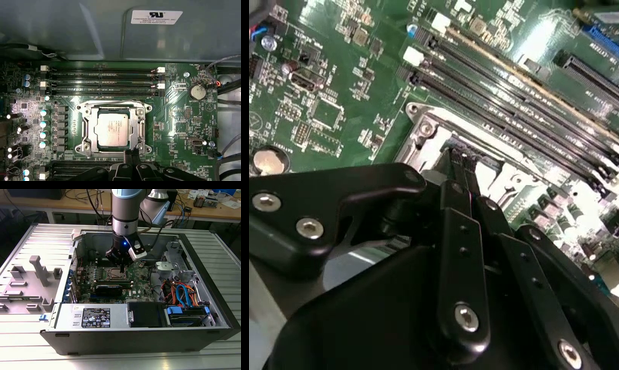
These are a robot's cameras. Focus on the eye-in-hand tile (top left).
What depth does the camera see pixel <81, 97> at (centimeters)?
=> 20.2 centimeters
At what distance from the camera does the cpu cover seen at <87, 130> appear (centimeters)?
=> 19.6 centimeters
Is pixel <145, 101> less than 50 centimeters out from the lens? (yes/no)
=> yes
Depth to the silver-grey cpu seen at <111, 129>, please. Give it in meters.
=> 0.193 meters
